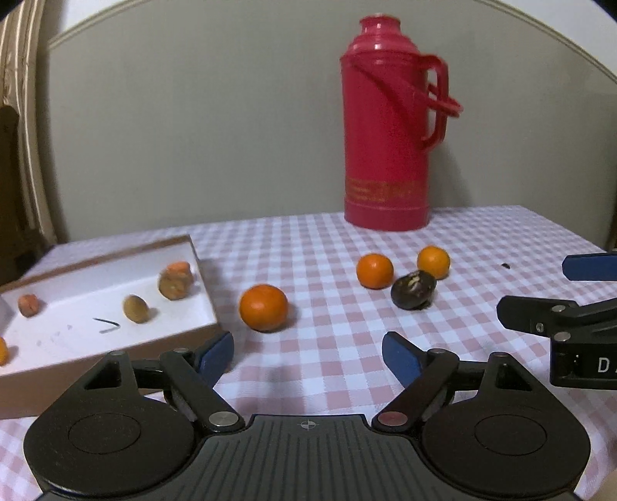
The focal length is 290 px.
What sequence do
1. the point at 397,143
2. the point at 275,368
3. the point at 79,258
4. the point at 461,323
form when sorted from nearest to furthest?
the point at 275,368
the point at 461,323
the point at 397,143
the point at 79,258

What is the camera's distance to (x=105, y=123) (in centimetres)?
45.3

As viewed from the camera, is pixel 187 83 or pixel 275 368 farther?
pixel 187 83

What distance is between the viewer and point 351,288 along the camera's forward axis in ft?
0.974

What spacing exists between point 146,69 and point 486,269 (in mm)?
685

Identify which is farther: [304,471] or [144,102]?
[144,102]

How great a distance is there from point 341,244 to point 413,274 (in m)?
0.163

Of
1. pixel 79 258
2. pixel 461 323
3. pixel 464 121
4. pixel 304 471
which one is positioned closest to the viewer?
pixel 304 471

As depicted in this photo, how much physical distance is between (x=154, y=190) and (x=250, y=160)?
214 mm

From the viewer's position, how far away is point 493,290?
26.8 centimetres

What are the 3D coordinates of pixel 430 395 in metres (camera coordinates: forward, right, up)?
(0.070, 0.035, -0.037)

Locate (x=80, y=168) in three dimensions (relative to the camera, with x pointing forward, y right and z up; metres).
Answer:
(0.485, -0.516, 0.220)

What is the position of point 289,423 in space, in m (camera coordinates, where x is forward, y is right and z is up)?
(0.061, -0.004, -0.037)

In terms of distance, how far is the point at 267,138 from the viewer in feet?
1.664

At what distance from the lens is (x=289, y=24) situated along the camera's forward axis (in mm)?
408

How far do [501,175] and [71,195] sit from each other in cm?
103.2

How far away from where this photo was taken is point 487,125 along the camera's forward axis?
505 millimetres

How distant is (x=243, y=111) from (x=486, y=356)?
1.746 feet

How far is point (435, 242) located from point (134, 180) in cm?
58.3

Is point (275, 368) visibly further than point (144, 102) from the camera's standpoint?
No

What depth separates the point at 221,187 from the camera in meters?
0.541

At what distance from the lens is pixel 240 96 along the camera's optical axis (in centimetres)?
46.7

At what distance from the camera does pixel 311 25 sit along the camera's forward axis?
411mm
